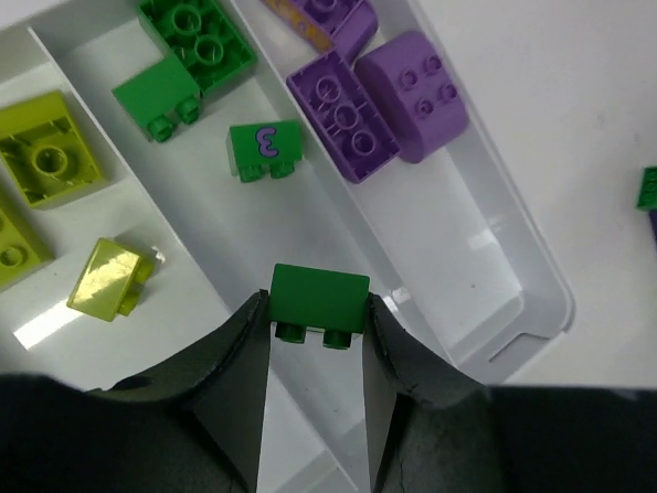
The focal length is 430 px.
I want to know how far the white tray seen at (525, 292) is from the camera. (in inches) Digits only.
11.0
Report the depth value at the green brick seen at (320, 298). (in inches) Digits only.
5.5
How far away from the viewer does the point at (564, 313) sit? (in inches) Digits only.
9.8
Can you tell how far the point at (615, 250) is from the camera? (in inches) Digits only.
12.1
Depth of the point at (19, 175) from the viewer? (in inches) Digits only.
7.2
